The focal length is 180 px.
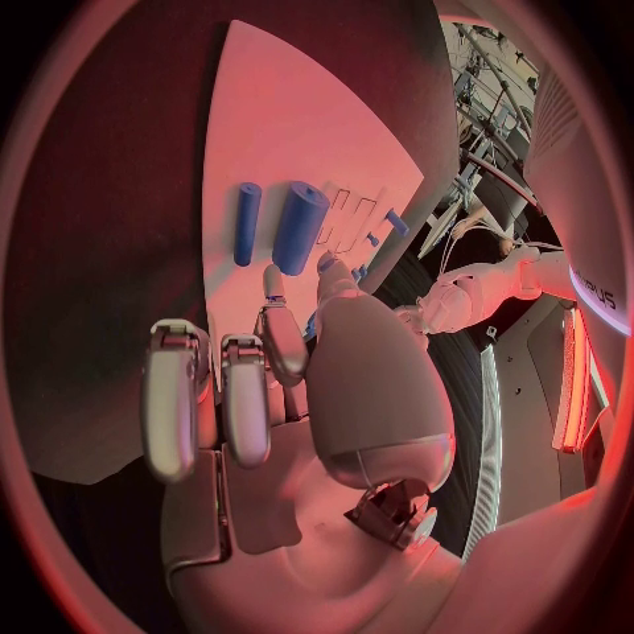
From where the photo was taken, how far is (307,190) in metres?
0.12

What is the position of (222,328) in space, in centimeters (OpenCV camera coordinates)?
(-10.5, 1.2, 19.3)

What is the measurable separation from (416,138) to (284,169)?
22.3 cm

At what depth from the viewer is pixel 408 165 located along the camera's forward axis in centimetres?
22.1

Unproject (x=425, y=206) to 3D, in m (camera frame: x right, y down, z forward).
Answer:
(0.353, -0.271, 0.445)

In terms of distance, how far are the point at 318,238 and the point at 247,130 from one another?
0.12 meters

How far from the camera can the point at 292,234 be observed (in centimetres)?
13.4

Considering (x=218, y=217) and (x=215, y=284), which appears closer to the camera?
(x=218, y=217)

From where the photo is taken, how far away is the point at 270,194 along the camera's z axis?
0.399 feet

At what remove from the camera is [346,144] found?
13.1 centimetres

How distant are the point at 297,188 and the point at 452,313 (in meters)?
0.38

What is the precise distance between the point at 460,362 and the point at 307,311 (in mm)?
2053

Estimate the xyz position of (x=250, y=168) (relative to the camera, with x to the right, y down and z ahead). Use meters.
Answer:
(-0.040, -0.077, 0.097)

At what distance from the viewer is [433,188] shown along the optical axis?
38.1cm

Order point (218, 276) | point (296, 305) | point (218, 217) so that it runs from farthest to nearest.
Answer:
point (296, 305)
point (218, 276)
point (218, 217)

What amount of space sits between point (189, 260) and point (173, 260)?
1.2 cm

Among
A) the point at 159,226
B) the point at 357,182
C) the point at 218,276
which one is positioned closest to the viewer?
the point at 159,226

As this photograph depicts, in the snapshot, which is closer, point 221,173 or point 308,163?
point 221,173

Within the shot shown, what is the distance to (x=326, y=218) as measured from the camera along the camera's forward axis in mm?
170

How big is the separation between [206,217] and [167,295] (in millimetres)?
62

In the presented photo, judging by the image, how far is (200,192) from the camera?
0.09m

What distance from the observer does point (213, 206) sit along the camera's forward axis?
97mm

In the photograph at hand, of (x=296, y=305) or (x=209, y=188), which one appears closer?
(x=209, y=188)
